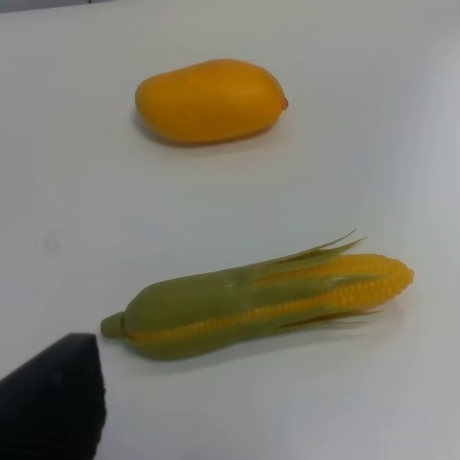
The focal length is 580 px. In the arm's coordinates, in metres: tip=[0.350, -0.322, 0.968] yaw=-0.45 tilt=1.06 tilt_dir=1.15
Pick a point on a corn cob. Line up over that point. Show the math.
Corn cob: pixel (259, 301)
Where the gripper would land: below the picture
Error right in the picture: about -0.045 m
Error up in the picture: about 0.141 m
Picture right, in the arm's axes = (cos(yaw), sin(yaw)) = (cos(-0.45), sin(-0.45)) = (0.900, -0.435)
Picture up, in the arm's axes = (-sin(yaw), cos(yaw)) = (0.435, 0.900)
Move = error right * picture right + error up * picture up = -0.045 * (0.900, -0.435) + 0.141 * (0.435, 0.900) = (0.021, 0.146) m
New position = tip + move = (0.350, -0.322) + (0.021, 0.146) = (0.371, -0.176) m
Length of the move = sqrt(0.021^2 + 0.146^2) = 0.148 m
Lined up already (within 0.02 m)? 0.148 >= 0.02, so no
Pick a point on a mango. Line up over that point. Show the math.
Mango: pixel (211, 100)
Where the gripper would land: below the picture
Error right in the picture: about -0.085 m
Error up in the picture: about 0.307 m
Picture right, in the arm's axes = (cos(yaw), sin(yaw)) = (cos(-0.45), sin(-0.45)) = (0.900, -0.435)
Picture up, in the arm's axes = (-sin(yaw), cos(yaw)) = (0.435, 0.900)
Move = error right * picture right + error up * picture up = -0.085 * (0.900, -0.435) + 0.307 * (0.435, 0.900) = (0.057, 0.313) m
New position = tip + move = (0.350, -0.322) + (0.057, 0.313) = (0.407, -0.009) m
Length of the move = sqrt(0.057^2 + 0.313^2) = 0.318 m
Lined up already (within 0.02 m)? 0.318 >= 0.02, so no
